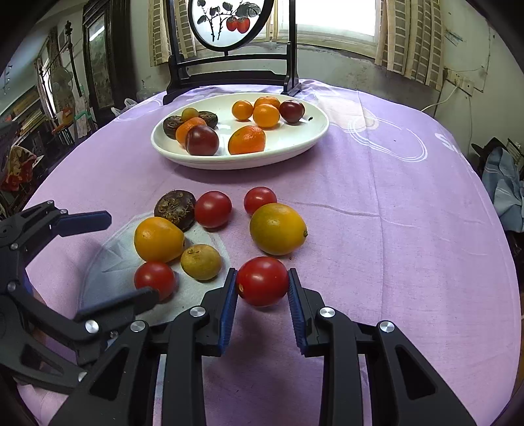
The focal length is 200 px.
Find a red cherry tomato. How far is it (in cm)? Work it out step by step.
Pixel: (262, 280)
Edge pixels: (238, 285), (288, 277)
Size in pixels = sqrt((288 - 238)^2 + (285 - 277)^2) = 51 px
True size: about 2.8 cm
Distance from the camera = focal length * true size / size in pixels = 200 * 2.8 / 51 = 11.0 cm
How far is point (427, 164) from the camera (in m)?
0.22
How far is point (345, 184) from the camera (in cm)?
20.4
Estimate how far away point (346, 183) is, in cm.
20.6
